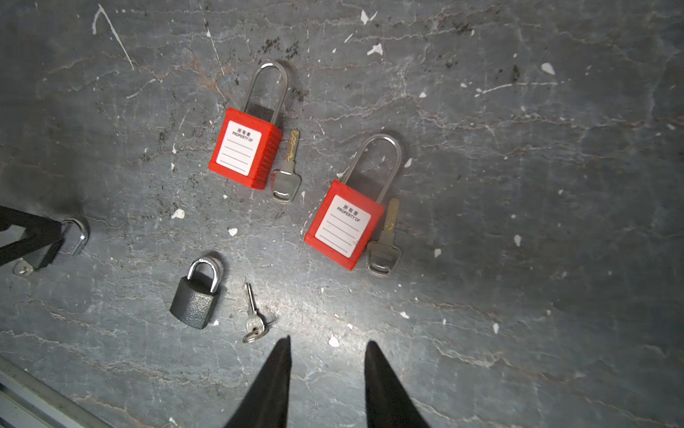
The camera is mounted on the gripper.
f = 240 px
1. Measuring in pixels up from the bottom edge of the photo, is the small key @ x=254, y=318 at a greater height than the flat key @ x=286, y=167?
no
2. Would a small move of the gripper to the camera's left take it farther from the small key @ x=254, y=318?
no
